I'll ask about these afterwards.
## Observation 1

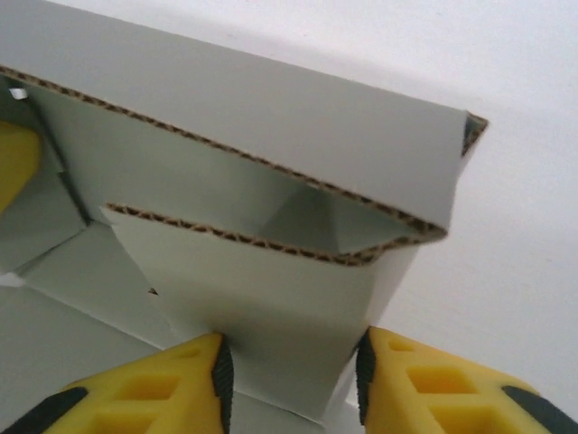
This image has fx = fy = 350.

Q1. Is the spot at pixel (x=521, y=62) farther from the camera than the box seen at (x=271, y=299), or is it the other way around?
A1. spot at pixel (x=521, y=62)

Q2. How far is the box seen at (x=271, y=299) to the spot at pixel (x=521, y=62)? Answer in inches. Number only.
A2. 7.0

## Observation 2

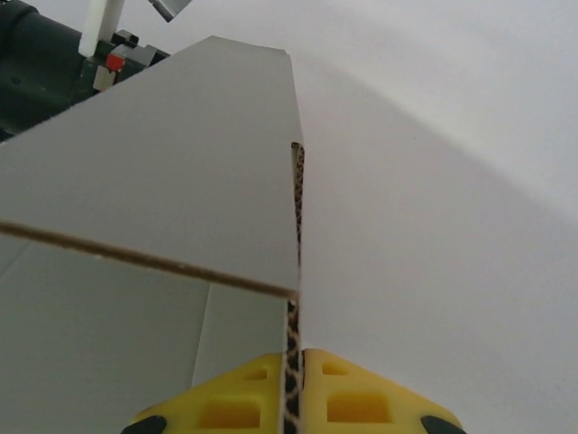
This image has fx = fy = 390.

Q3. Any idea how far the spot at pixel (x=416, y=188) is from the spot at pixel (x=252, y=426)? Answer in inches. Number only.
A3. 8.3

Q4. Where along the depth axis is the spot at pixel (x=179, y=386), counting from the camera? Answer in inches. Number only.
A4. 8.3

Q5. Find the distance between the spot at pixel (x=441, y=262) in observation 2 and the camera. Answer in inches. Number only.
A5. 9.0

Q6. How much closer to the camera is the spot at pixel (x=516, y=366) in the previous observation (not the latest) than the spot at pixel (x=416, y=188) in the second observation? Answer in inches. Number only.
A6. 4.6

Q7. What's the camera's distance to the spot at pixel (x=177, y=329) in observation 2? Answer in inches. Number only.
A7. 9.0

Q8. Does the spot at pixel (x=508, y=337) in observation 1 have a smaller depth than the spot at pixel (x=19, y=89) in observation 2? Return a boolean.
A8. True

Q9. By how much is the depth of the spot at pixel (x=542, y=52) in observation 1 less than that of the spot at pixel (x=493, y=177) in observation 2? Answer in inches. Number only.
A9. 3.1

